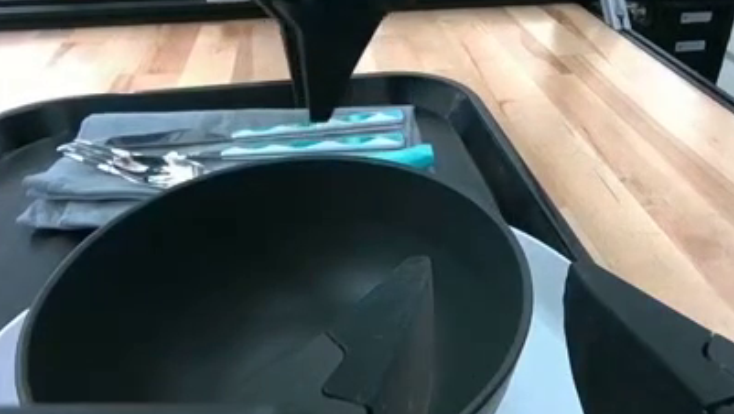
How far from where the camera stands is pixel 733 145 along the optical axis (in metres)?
0.404

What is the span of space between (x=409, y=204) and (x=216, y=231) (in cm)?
8.1

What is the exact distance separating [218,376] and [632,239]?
0.229m

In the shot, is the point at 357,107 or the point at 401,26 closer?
the point at 357,107

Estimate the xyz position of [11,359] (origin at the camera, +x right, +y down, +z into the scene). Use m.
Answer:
(-0.133, 0.057, 0.245)

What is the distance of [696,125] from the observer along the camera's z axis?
1.420 ft

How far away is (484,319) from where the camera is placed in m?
0.220

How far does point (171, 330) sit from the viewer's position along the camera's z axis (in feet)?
0.809

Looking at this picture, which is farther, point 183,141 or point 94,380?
point 183,141

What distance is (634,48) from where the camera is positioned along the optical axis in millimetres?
569

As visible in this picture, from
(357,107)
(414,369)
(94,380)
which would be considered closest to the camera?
(414,369)

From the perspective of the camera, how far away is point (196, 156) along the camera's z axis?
15.37 inches

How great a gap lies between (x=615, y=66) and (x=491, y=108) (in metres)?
0.157

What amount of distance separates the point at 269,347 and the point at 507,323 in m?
0.111

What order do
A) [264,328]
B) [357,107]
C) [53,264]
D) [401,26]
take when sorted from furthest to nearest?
[401,26], [357,107], [53,264], [264,328]

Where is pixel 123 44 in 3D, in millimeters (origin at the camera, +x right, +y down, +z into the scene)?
(-240, -163, 620)

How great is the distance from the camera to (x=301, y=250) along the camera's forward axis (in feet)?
0.899

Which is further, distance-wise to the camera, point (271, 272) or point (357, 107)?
point (357, 107)

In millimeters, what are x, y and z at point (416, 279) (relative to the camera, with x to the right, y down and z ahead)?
(8, 12, 96)

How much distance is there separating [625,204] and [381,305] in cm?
31.3

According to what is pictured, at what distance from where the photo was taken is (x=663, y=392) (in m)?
0.064

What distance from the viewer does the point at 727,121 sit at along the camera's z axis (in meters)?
0.435

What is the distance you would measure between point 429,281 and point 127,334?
0.167 metres
